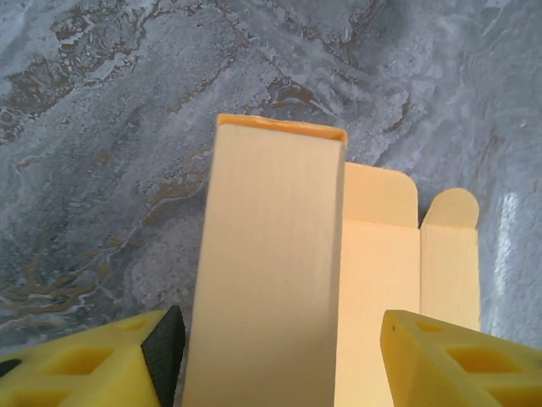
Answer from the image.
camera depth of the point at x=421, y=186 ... 23.3 centimetres
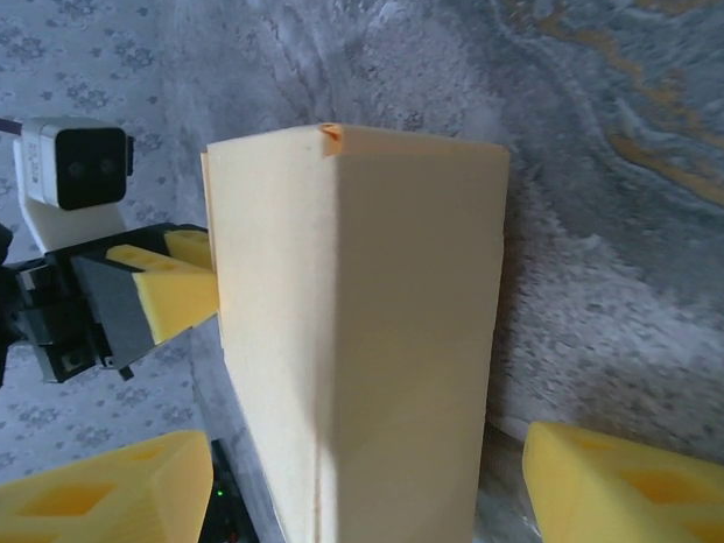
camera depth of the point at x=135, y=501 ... 6.4 centimetres
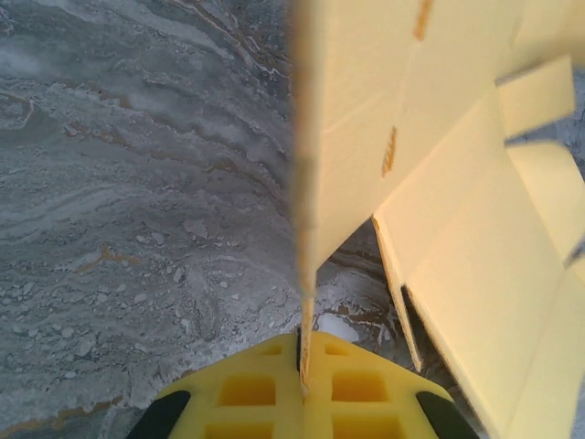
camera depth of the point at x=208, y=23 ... 19.1 centimetres
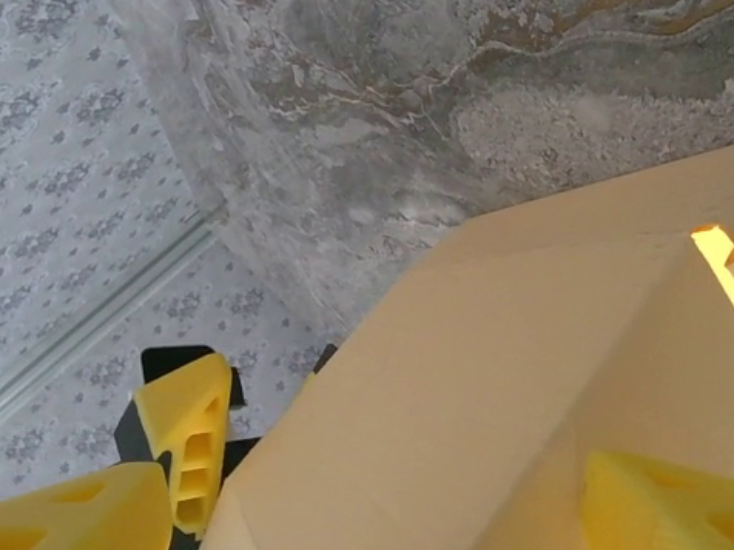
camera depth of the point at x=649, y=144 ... 15.9 centimetres
